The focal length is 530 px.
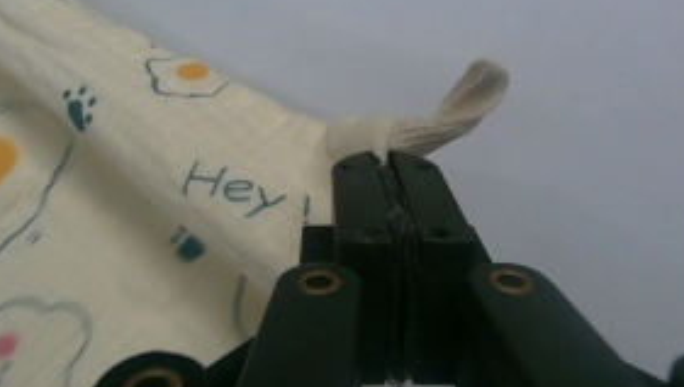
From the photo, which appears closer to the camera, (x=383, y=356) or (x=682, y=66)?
(x=383, y=356)

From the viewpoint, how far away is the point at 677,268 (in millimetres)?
173

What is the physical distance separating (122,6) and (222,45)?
0.07 m

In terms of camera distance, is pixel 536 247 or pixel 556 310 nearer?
pixel 556 310

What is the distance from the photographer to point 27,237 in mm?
203

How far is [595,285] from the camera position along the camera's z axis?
0.17m

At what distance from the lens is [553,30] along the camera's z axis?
23.3 centimetres

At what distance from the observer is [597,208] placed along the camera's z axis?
0.19 m

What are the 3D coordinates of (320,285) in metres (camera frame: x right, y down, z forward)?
(-0.003, 0.013, 0.077)

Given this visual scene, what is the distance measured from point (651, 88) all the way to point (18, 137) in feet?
0.87

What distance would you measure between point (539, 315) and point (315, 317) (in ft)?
0.09

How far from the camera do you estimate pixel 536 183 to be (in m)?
0.19

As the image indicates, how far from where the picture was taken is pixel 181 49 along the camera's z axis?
0.835ft

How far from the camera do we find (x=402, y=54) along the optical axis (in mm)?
235

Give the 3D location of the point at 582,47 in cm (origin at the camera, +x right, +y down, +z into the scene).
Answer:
(10.4, -6.3, 22.6)

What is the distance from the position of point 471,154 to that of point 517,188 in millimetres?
22

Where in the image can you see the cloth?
(98,135)

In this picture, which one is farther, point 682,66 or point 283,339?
point 682,66
